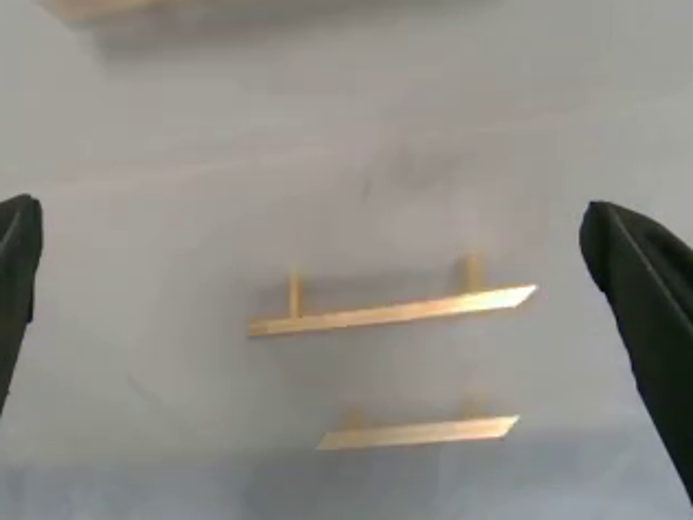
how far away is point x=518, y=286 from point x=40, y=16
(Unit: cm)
About 28.2 cm.
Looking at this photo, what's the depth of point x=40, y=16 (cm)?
About 23.2 cm.
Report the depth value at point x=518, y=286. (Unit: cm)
About 40.9 cm.
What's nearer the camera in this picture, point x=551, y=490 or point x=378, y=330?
Point x=378, y=330.
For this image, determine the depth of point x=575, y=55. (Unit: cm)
About 26.9 cm.
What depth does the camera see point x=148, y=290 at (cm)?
About 38.9 cm.
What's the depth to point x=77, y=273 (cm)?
About 37.1 cm.
